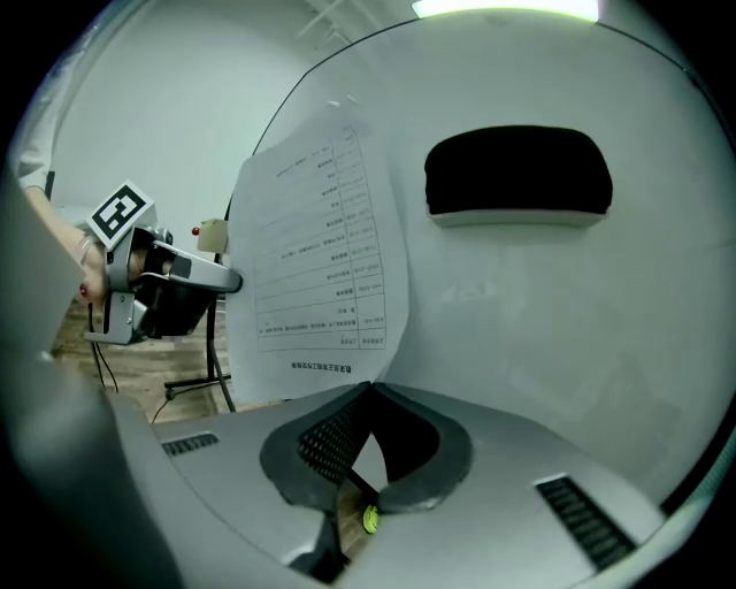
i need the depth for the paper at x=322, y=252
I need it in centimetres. 15.1 cm
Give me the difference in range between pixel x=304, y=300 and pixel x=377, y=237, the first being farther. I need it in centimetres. 2.3 cm
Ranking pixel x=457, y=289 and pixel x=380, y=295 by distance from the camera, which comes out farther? pixel x=380, y=295
